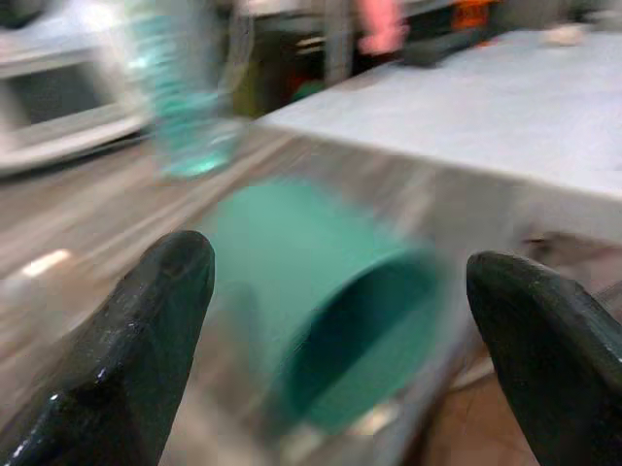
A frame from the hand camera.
Query: Distance from the surface at (6, 193) to the surface at (176, 324), in centimeters? Digits only.
Result: 40.6
Query: I want the one farther from the camera, the surface at (176, 324) or the surface at (388, 380).
Result: surface at (388, 380)
Query: How far is the surface at (388, 380) away from the surface at (246, 436), in centimeters? Digits only.
Result: 6.4
Query: What's the range from the camera to the surface at (6, 193), in centimeters? Digits only.
Result: 37.6
Query: Depth of the surface at (72, 276) from the viewer, in centimeters? Digits only.
Result: 21.7
Query: Which is the closer of the two, the surface at (527, 272) or the surface at (246, 436)?
Result: surface at (527, 272)
Query: Given 10cm, is the surface at (302, 430) nearer the camera than that? Return a boolean.
Result: false
